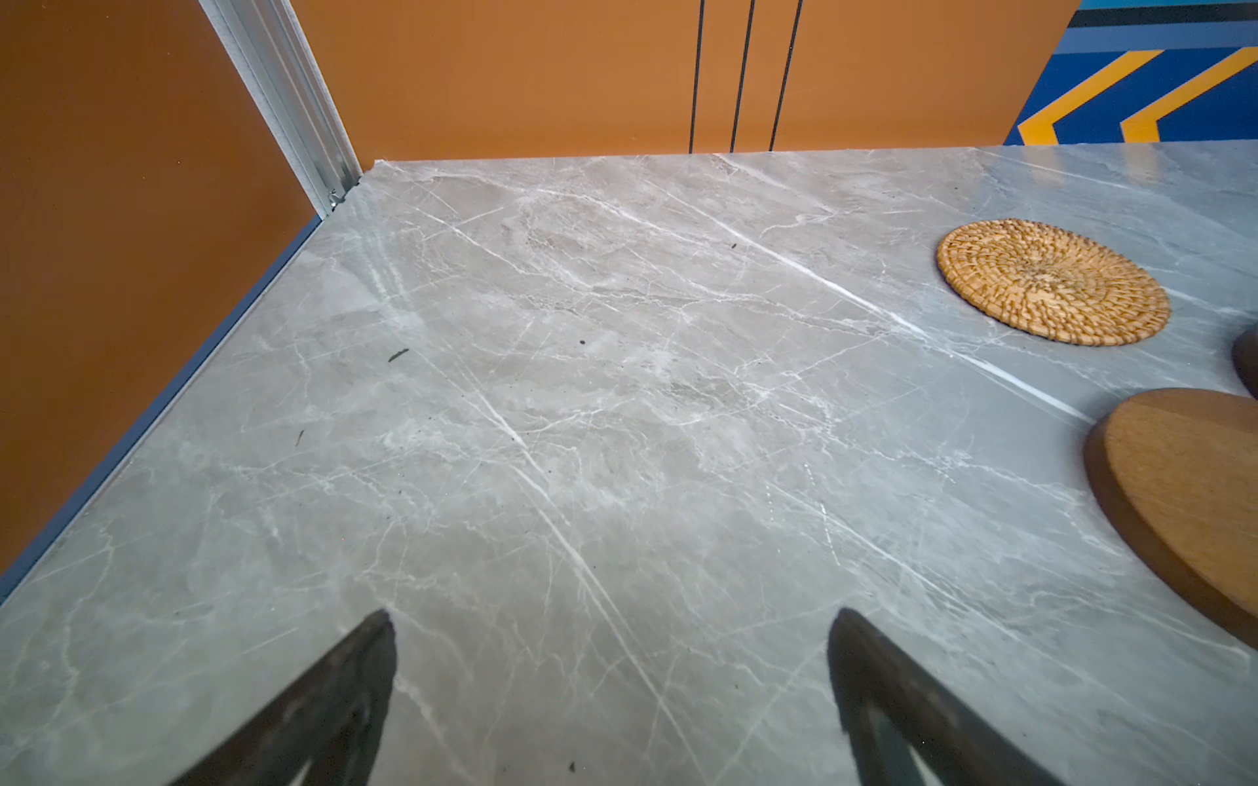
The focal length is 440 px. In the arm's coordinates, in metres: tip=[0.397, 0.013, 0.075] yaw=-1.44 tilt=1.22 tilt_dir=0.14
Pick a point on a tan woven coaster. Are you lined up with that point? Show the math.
Tan woven coaster: at (1052, 280)
Where the gripper would land if lowered straight down: (615, 702)
Offset right in the image ≈ 0.249 m
Offset up in the image ≈ 0.179 m
Image right, in the arm's axes = (cos(yaw), sin(yaw)) = (cos(-1.44), sin(-1.44)) = (0.130, -0.991)
Image up, in the arm's axes = (-sin(yaw), cos(yaw)) = (0.991, 0.130)
Move = offset right × image right + offset up × image up = 0.249 × (0.130, -0.991) + 0.179 × (0.991, 0.130) = (0.210, -0.223) m
Goal = tip + move = (0.397, 0.013) + (0.210, -0.223) = (0.607, -0.210) m
Distance to move = √(0.210² + (-0.223)²) = 0.306 m
Lined up (within 0.02 m)? 0.306 ≥ 0.02, so no
